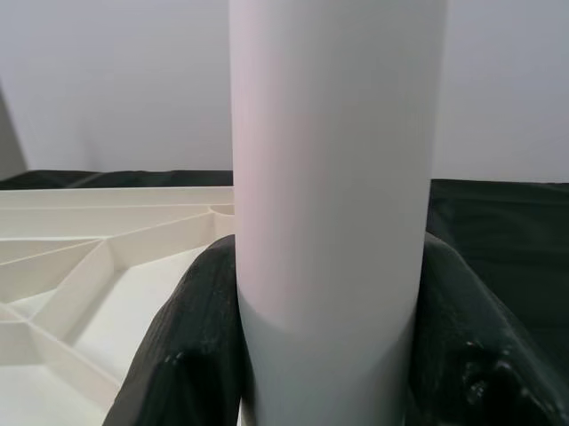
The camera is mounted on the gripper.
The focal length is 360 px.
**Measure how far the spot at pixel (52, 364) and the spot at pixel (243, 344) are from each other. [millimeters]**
About 215 millimeters.

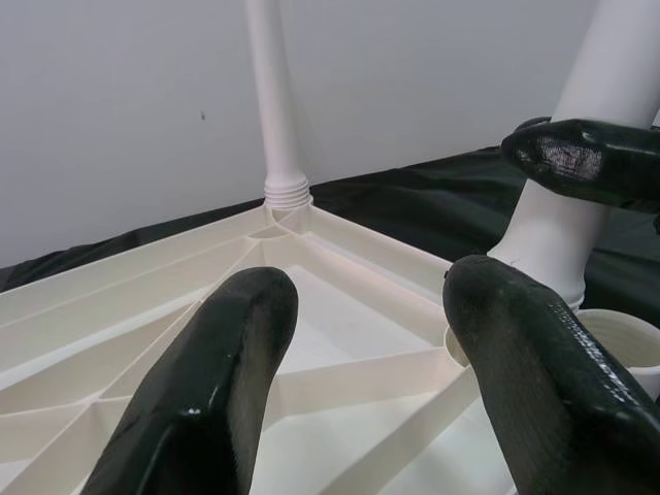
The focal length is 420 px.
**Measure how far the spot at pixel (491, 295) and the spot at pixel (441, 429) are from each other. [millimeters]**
About 159 millimeters.

